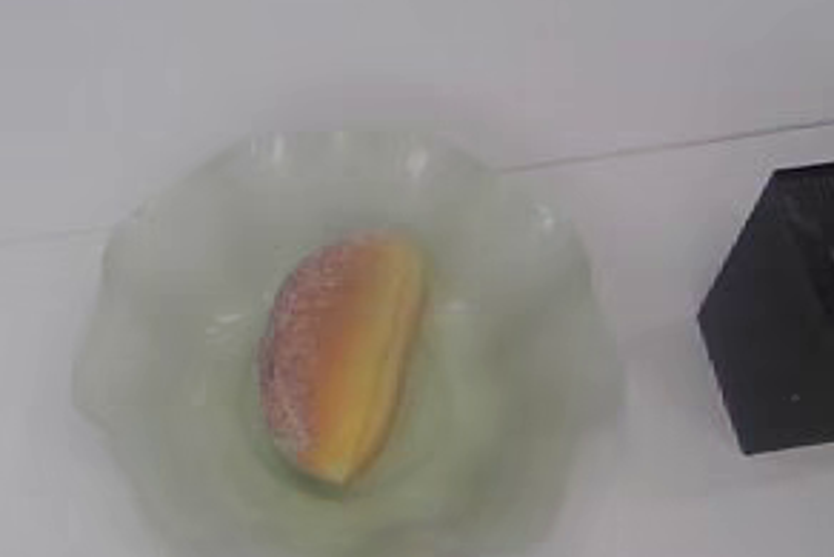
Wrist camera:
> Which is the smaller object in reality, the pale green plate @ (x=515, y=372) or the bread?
bread
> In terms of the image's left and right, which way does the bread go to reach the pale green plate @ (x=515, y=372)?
right
